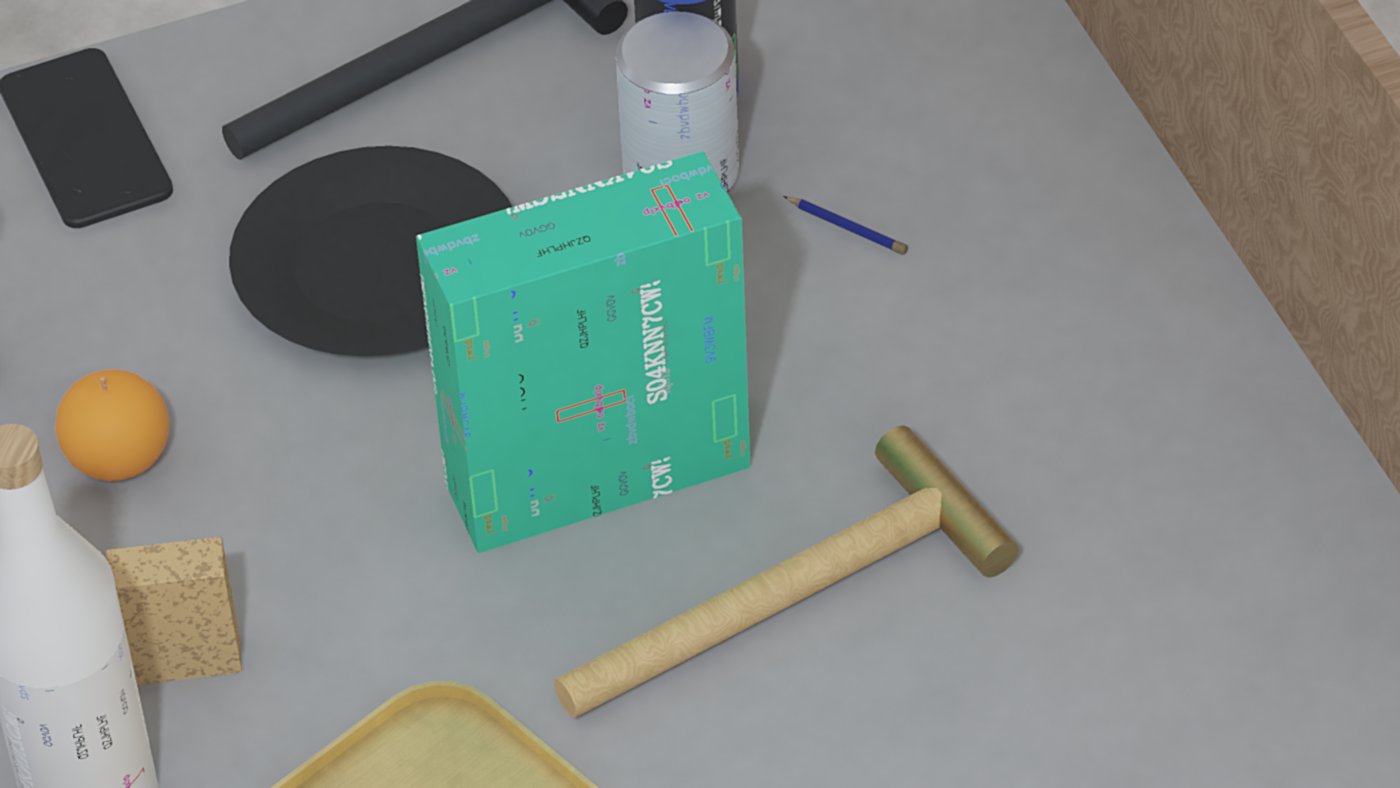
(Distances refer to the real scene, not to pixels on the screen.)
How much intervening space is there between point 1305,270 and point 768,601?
1.284 ft

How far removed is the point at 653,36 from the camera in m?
2.58

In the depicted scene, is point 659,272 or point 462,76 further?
point 462,76

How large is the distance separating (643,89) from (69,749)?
583mm

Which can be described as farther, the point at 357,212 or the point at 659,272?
the point at 357,212

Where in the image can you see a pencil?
(849, 225)

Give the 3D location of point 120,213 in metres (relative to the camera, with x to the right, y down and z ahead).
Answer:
(-0.370, -0.115, 2.644)

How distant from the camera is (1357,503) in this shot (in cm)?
245.2

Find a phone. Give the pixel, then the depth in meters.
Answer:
(85, 138), 2.684 meters

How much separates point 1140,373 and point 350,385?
0.48 metres

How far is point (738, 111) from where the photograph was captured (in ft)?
8.84

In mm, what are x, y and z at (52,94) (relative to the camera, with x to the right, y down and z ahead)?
(-424, -196, 2713)

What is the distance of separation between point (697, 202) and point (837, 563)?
233 millimetres

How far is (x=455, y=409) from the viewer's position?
7.782ft

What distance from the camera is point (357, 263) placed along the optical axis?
260.6cm

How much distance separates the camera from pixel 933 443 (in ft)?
8.18

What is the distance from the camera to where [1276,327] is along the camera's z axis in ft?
8.36

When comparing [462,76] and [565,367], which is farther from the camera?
[462,76]

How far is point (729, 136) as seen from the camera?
2.61 m
